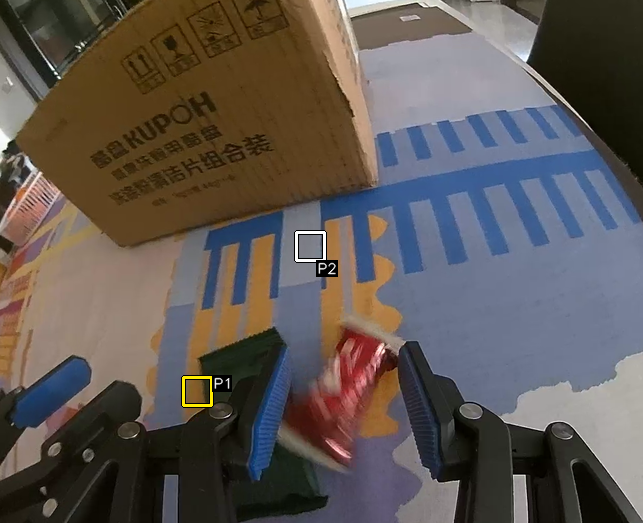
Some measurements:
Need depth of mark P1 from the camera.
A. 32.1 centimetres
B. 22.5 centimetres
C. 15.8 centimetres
C.
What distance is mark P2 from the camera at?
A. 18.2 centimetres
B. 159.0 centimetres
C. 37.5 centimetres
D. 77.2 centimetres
A.
